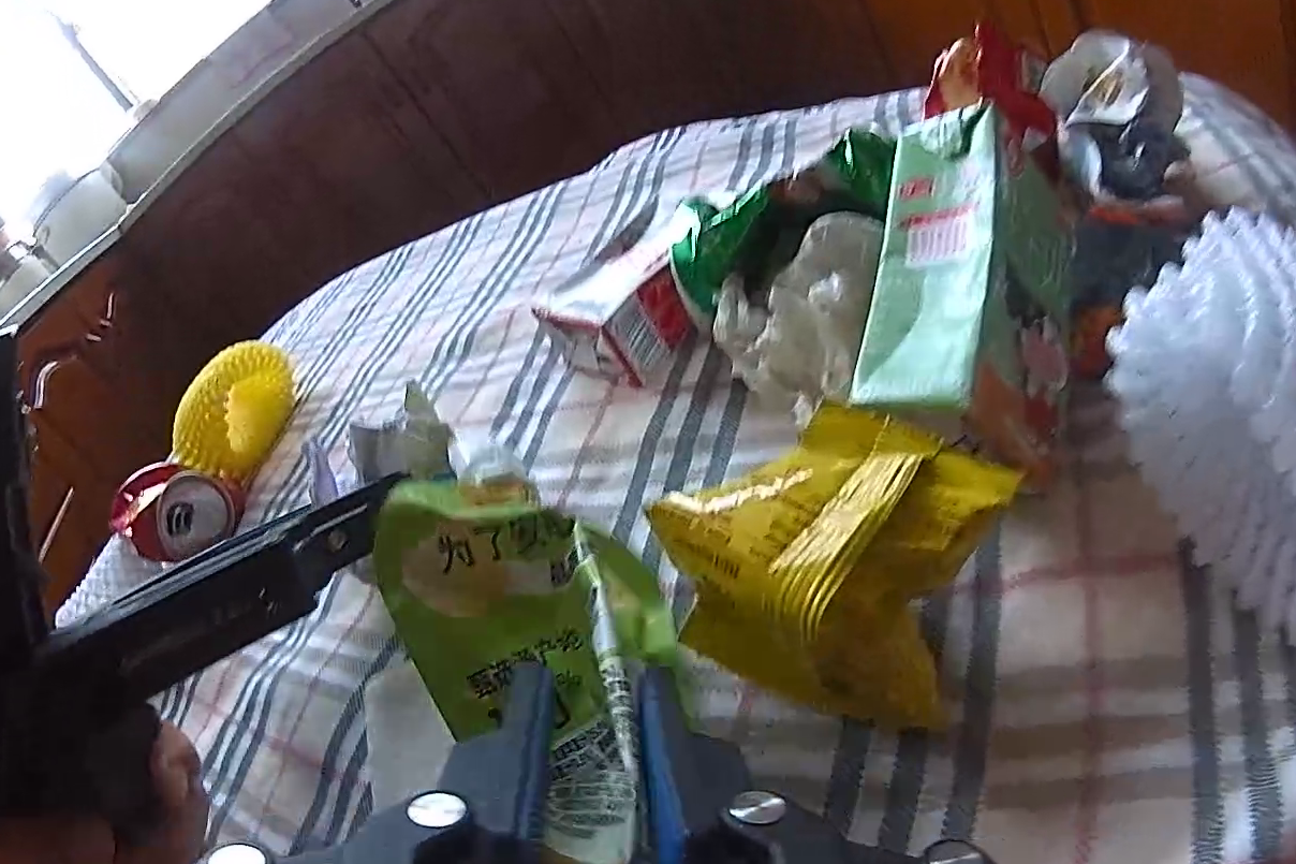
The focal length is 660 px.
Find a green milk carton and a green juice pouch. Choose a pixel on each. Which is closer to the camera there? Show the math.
Green milk carton: pixel (962, 349), depth: about 10.3 cm
Green juice pouch: pixel (486, 587), depth: about 13.1 cm
Depths: 10.3 < 13.1
Closer: green milk carton
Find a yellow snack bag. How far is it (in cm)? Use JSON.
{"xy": [808, 557], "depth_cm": 10.0}
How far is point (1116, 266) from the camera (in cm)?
10.9
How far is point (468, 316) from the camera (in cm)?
33.6
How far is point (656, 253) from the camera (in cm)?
22.0
